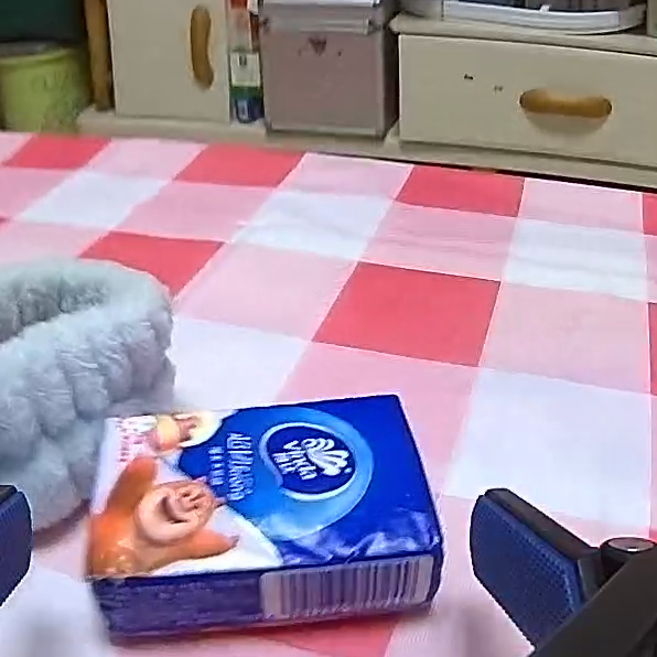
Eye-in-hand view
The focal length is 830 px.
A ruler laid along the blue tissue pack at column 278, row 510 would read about 68 mm.
